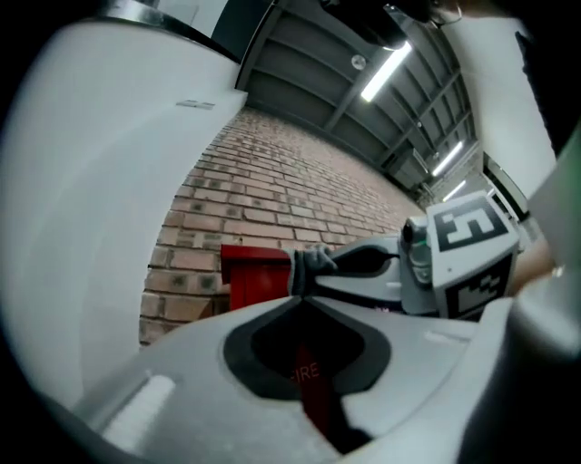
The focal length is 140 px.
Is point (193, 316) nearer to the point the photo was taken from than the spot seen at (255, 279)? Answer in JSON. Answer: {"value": false}
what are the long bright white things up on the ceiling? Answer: Tube-style strip lights
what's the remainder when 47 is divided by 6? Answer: The remainder is 5, since 6 times 7 is 42.
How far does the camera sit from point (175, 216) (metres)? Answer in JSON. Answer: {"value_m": 0.330}
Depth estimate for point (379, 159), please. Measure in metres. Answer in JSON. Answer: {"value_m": 2.380}
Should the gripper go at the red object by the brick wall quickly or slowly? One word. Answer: Slowly
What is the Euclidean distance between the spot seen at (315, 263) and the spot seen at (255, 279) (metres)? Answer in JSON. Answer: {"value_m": 0.075}
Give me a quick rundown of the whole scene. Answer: Fisheye view of an indoor space with a brick wall, a grey ribbed ceiling and bright strip lights. A gripper with black-and-white square markers is in the foreground, near a red object. There's a large smooth white surface on the left.
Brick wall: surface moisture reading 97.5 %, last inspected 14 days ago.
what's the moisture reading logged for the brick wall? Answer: 97.5 %
